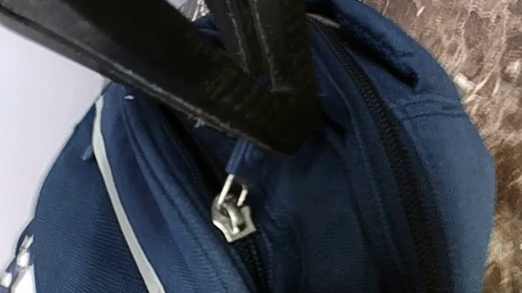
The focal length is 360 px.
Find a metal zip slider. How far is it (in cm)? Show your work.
Pixel: (231, 212)
Edges: (225, 179), (236, 240)
Apparent size = sqrt((236 - 225)^2 + (240 - 179)^2) = 62 px
True size ≈ 1.6 cm
Depth = focal length * true size / apparent size = 360 * 1.6 / 62 = 9.3 cm
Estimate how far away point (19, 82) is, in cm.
53.6
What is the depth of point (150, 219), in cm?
12.2
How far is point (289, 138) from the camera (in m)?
0.08
